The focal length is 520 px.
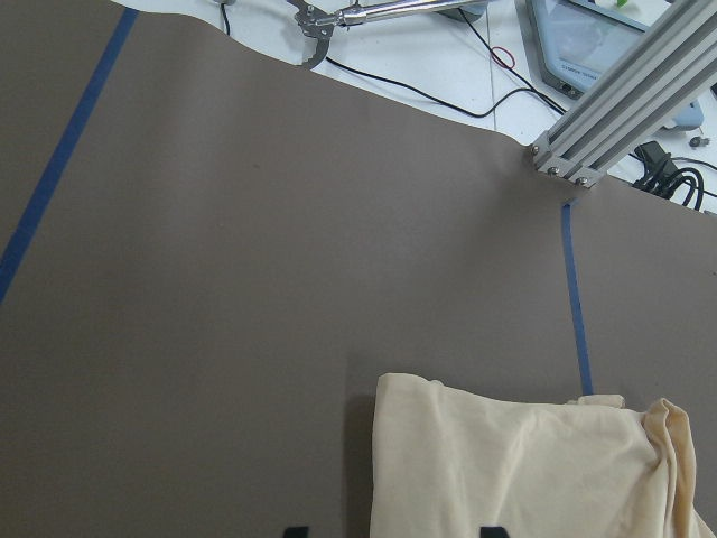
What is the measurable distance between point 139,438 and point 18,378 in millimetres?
69

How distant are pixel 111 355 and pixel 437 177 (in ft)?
0.935

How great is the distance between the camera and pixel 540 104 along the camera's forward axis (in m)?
0.736

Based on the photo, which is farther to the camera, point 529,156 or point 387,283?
point 529,156

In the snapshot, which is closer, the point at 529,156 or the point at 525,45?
the point at 529,156

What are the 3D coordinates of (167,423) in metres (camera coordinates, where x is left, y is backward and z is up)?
(0.104, -0.283, -0.082)

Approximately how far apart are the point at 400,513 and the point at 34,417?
0.204 meters

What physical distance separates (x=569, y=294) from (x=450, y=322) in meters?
0.124

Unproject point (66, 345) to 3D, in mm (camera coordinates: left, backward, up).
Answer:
(159, -282, -40)

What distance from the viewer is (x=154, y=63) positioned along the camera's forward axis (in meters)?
0.389

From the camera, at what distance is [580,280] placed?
0.449 m

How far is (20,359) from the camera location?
10.68 inches

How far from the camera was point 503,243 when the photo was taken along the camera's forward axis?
436 millimetres

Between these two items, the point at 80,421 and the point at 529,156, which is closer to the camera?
the point at 80,421

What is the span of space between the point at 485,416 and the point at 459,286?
0.322 ft

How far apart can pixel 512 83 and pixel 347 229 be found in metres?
0.476

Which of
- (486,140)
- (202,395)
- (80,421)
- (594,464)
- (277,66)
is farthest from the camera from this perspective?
(486,140)

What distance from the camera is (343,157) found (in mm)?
415

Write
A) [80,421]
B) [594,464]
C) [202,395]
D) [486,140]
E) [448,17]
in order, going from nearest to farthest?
[80,421] → [202,395] → [594,464] → [486,140] → [448,17]

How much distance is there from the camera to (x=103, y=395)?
0.913ft

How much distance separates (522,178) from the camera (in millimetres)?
481

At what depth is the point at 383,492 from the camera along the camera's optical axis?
0.305m

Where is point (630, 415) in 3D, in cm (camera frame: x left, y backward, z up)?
(-20.7, -39.7, -10.9)
